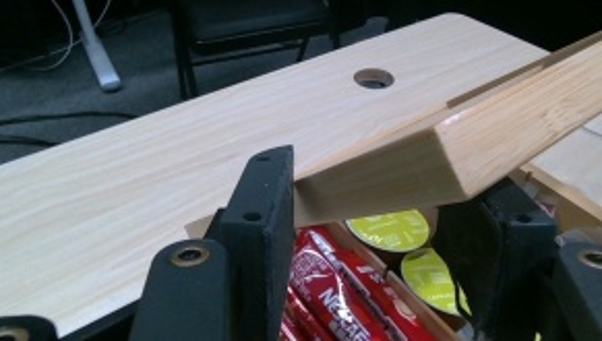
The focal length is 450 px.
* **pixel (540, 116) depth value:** 2.8 in
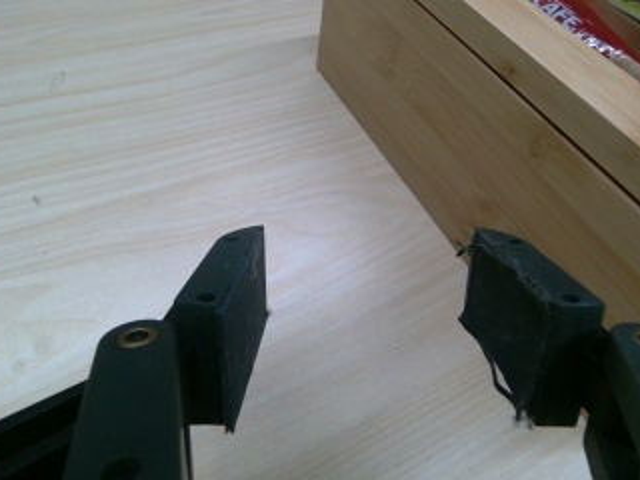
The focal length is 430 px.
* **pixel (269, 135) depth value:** 8.6 in
